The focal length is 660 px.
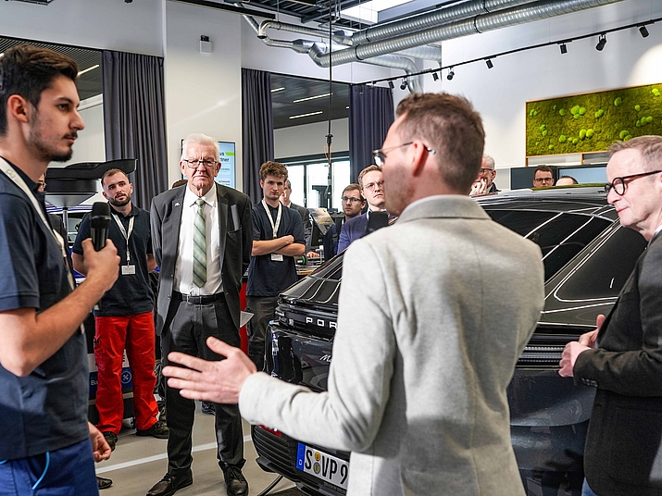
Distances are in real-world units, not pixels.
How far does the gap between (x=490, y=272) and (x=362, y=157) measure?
10592mm

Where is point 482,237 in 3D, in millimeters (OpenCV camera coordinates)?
(257, -18, 1117)

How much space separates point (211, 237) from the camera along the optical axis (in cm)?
320

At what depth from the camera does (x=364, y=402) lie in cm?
103

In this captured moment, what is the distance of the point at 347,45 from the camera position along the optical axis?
947 cm

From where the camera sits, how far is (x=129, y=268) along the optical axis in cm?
390

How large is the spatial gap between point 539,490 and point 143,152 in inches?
296

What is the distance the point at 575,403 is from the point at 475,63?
8113 millimetres

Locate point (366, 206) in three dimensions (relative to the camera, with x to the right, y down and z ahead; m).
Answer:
(0.30, -0.35, 5.65)

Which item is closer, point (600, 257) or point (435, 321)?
point (435, 321)

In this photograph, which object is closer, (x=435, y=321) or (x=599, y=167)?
(x=435, y=321)

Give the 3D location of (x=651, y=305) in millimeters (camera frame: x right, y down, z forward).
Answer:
(712, 129, 1467)

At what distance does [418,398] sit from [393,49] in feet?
27.6

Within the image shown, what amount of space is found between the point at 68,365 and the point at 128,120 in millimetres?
7452

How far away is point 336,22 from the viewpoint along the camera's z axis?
1027 cm

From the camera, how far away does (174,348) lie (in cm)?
314

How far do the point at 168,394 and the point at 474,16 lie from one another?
631 cm

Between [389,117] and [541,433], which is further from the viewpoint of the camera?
[389,117]

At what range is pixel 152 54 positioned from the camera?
857 centimetres

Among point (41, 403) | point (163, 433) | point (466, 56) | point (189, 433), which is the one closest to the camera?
point (41, 403)

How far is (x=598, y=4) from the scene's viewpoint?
6873mm

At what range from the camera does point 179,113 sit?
28.3 ft

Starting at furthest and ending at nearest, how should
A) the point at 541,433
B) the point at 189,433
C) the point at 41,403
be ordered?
the point at 189,433 → the point at 541,433 → the point at 41,403
